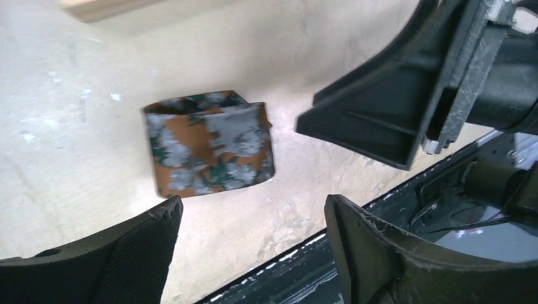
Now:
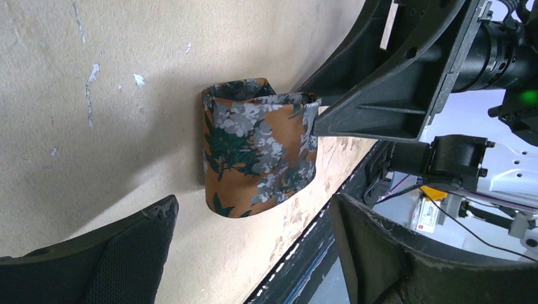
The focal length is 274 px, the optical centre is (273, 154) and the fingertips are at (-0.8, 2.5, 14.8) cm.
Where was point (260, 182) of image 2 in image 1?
[172, 174]
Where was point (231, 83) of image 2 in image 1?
[192, 97]
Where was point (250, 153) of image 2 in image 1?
[158, 150]
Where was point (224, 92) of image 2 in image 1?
[184, 104]
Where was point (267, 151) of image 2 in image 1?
[173, 150]
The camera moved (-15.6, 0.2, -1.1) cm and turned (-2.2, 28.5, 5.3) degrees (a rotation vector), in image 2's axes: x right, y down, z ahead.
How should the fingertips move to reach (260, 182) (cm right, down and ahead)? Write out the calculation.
In image 1: (172, 174)
Lens distortion: small
Without the rotation = (172, 174) rotated by (2.2, -28.5, -5.3) degrees = (-35, 191)
Shift in x = -35 - 260 = -295 px
Pixels from centre = -35 - 273 = -308 px
Depth = (focal length × move right - pixels from centre × move ahead) / shift = (274 × (-15.6) - (-308) × (-1.1)) / (-295) = (-4274.4 - 338.8) / (-295) = -4613.2 / (-295) = 15.6 cm
Right of the camera = (x - centre x) × depth / focal length = (260 - 273) × 15.6 / 274 = -0.7 cm
Down from the camera = (y - centre y) × depth / focal length = (182 - 154) × 15.6 / 274 = 1.6 cm
Offset = (right, down, depth) - fingertips = (-0.7, 1.6, 15.6) - (-0.8, 2.5, 14.8) = (0.1, -0.9, 0.8) cm
Between the fingers? maybe
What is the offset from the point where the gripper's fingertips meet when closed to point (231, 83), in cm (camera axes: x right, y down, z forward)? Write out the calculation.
In image 1: (192, 97)
Lens distortion: small
Without the rotation = (192, 97) rotated by (2.2, -28.5, -5.3) degrees = (-11, 81)
Shift in x = -11 - 231 = -242 px
Pixels from centre = -11 - 273 = -284 px
Depth = (focal length × move right - pixels from centre × move ahead) / shift = (274 × (-15.6) - (-284) × (-1.1)) / (-242) = (-4274.4 - 312.4) / (-242) = -4586.8 / (-242) = 19.0 cm
Right of the camera = (x - centre x) × depth / focal length = (231 - 273) × 19.0 / 274 = -2.9 cm
Down from the camera = (y - centre y) × depth / focal length = (83 - 154) × 19.0 / 274 = -4.9 cm
Offset = (right, down, depth) - fingertips = (-2.9, -4.9, 19.0) - (-0.8, 2.5, 14.8) = (-2.1, -7.4, 4.2) cm
Between the fingers? no
